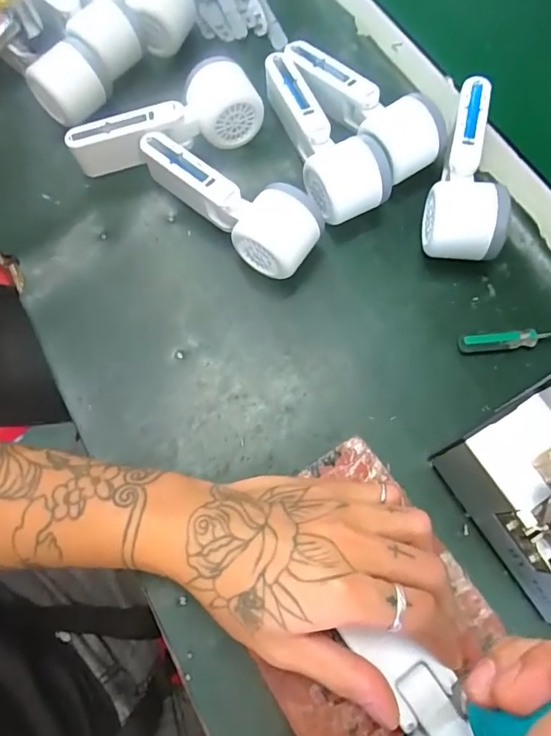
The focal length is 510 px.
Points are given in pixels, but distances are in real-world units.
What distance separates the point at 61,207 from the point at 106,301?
10.6 cm

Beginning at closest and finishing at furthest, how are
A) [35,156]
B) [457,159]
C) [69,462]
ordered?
[69,462]
[457,159]
[35,156]

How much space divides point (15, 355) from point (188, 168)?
29.1cm

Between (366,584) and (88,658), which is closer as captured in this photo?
(366,584)

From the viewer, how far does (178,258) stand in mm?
432

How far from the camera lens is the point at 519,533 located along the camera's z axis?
11.72 inches

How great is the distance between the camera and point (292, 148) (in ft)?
1.51

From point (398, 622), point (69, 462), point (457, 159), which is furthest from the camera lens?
point (457, 159)

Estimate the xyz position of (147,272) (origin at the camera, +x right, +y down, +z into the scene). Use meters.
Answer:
(-0.109, -0.081, 0.426)

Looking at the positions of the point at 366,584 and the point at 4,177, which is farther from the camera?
the point at 4,177

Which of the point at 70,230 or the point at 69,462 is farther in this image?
the point at 70,230

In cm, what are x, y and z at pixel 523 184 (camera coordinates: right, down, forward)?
(21.4, -15.9, 43.5)

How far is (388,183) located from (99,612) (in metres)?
0.46

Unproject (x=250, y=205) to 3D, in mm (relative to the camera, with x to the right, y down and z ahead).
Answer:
(-20, -128, 396)

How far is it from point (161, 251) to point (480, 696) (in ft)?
1.22

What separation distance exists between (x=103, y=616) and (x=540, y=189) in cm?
54.6

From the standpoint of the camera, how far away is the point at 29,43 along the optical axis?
42.7 centimetres

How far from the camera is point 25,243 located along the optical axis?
1.398 feet

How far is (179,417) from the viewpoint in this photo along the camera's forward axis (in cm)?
38.9

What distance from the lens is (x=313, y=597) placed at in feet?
0.81

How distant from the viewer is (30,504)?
28.6cm

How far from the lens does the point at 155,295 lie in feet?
1.37

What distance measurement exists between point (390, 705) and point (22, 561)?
0.695ft
